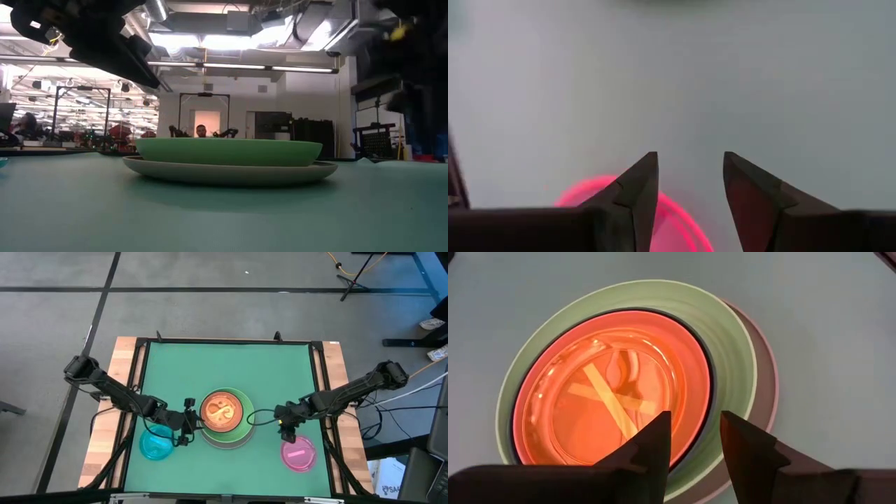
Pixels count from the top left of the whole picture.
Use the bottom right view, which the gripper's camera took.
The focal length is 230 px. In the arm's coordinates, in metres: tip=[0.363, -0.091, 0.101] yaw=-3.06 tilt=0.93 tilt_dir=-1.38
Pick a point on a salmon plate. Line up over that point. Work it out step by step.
Salmon plate: at (690, 372)
Where the gripper would land: (701, 456)
Offset right in the image ~ -0.006 m
Offset up in the image ~ 0.076 m
Image right, in the arm's axes = (cos(yaw), sin(yaw)) = (cos(-3.06), sin(-3.06)) = (-0.997, -0.082)
Image up, in the arm's axes = (-sin(yaw), cos(yaw)) = (0.082, -0.997)
Move = offset right * image right + offset up * image up = -0.006 * (-0.997, -0.082) + 0.076 * (0.082, -0.997) = (0.012, -0.075) m
Goal = tip + move = (0.363, -0.091) + (0.012, -0.075) = (0.375, -0.166) m
Length of the move = sqrt(0.012**2 + (-0.075)**2) = 0.076 m
Lined up already (within 0.02 m)? 0.076 >= 0.02, so no
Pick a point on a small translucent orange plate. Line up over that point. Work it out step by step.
Small translucent orange plate: at (609, 403)
Where the gripper would land: (701, 456)
Offset right in the image ~ -0.088 m
Offset up in the image ~ 0.058 m
Image right, in the arm's axes = (cos(yaw), sin(yaw)) = (cos(-3.06), sin(-3.06)) = (-0.997, -0.082)
Image up, in the arm's axes = (-sin(yaw), cos(yaw)) = (0.082, -0.997)
Move = offset right * image right + offset up * image up = -0.088 * (-0.997, -0.082) + 0.058 * (0.082, -0.997) = (0.092, -0.051) m
Goal = tip + move = (0.363, -0.091) + (0.092, -0.051) = (0.455, -0.142) m
Length of the move = sqrt(0.092**2 + (-0.051)**2) = 0.105 m
Lined up already (within 0.02 m)? 0.105 >= 0.02, so no
